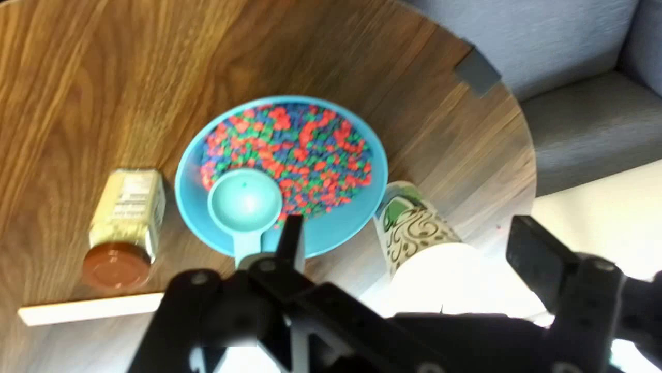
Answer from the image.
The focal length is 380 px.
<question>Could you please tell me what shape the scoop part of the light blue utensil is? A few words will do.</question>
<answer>Round, like a shallow cup</answer>
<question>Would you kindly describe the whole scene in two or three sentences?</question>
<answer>A wooden table with a curved edge holds a blue bowl of small, colorful pieces with a light blue scoop resting in it. A container with a reddish-brown lid and a pale strip lie to the left, and a patterned cup is on the right. Dark gripper parts are visible along the bottom, and grey upholstered seating can be seen in the upper right.</answer>
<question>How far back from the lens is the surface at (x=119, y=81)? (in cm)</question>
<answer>29.5</answer>
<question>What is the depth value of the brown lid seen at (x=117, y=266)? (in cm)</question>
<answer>27.4</answer>
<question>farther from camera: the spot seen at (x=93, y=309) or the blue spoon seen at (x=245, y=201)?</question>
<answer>spot seen at (x=93, y=309)</answer>
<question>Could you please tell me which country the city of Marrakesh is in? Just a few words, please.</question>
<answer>Morocco</answer>
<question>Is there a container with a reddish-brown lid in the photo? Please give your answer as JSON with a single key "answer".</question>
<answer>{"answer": "yes"}</answer>
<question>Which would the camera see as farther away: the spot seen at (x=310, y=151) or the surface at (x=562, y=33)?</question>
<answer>surface at (x=562, y=33)</answer>
